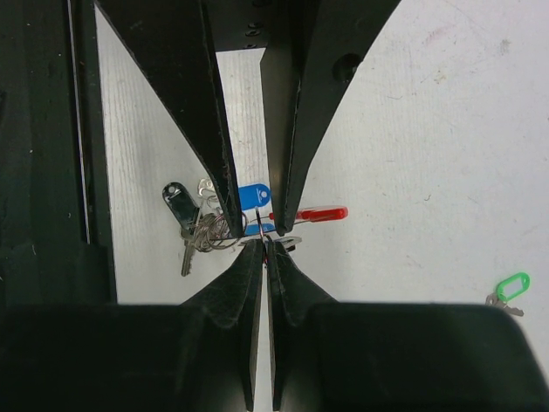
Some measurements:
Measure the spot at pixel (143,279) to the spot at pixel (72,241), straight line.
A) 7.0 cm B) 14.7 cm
A) 7.0 cm
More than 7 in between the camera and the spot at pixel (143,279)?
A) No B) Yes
B) Yes
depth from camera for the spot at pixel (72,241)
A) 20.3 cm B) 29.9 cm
B) 29.9 cm
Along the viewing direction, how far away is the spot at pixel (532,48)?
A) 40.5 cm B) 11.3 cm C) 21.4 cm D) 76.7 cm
A) 40.5 cm
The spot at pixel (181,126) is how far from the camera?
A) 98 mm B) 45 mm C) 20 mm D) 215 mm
A) 98 mm
